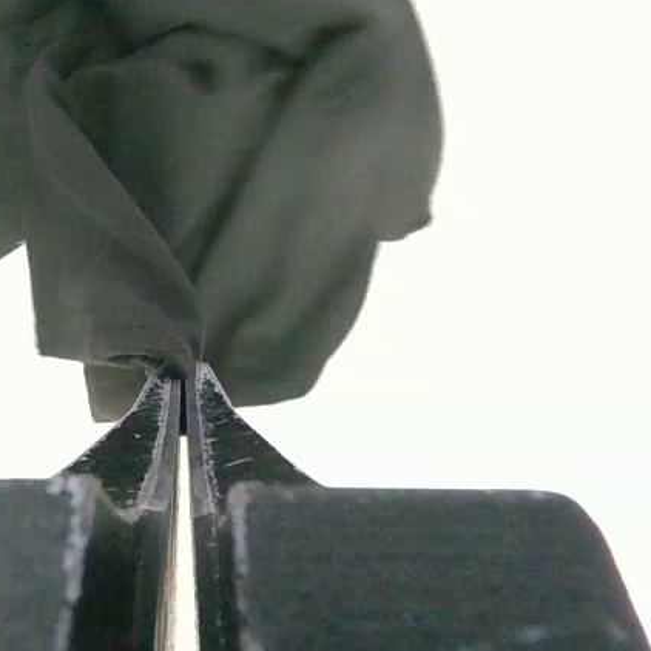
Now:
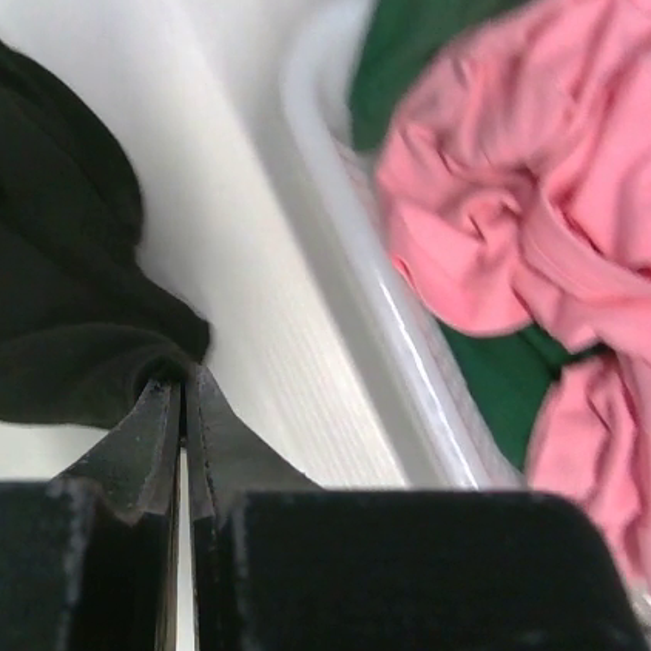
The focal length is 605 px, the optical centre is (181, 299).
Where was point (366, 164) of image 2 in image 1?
out of view
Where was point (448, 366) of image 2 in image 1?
out of view
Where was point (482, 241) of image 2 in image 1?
out of view
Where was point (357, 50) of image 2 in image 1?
out of view
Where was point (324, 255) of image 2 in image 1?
out of view
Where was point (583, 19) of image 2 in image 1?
out of view
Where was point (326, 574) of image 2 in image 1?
on the gripper
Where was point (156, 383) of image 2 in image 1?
on the gripper
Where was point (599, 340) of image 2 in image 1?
out of view
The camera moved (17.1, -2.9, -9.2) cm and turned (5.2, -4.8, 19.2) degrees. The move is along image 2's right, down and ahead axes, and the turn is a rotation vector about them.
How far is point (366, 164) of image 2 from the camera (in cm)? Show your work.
In image 1: out of view, so can't triangulate
Depth ≈ 29.3 cm
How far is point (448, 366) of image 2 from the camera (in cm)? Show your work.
In image 1: out of view, so can't triangulate
Depth ≈ 25.6 cm
